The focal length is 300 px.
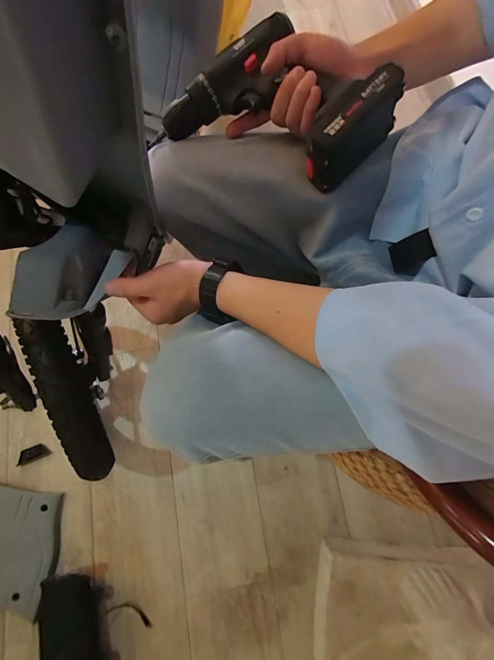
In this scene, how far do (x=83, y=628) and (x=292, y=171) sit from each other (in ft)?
3.237

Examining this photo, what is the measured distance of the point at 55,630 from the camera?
639 mm

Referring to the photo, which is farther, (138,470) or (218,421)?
(138,470)

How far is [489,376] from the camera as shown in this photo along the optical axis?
0.543 feet

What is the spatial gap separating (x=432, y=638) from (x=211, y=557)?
46.1 centimetres

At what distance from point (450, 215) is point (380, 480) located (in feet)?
1.273

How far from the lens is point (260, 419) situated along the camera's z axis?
25.9cm

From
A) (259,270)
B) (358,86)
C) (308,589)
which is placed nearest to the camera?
(358,86)

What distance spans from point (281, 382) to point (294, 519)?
24.59 inches

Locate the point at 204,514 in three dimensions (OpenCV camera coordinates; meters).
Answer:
(-0.102, 0.447, 0.722)

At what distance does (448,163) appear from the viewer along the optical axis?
12.73 inches

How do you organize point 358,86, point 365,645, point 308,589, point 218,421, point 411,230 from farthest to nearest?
point 308,589 → point 365,645 → point 411,230 → point 358,86 → point 218,421

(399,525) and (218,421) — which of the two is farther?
(399,525)

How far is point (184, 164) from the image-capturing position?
362 mm

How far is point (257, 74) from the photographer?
1.106ft

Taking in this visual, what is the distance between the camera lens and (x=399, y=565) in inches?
24.39

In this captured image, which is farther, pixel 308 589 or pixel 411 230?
pixel 308 589

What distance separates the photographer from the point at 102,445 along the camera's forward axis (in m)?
0.584

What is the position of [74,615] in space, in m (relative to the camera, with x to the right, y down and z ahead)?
(-0.381, 0.629, 0.656)

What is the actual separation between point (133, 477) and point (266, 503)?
328 millimetres

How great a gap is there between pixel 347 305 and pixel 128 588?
2.740 ft

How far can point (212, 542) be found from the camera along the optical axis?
70.2 cm

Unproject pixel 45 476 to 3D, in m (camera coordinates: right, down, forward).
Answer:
(-0.488, 0.354, 0.719)
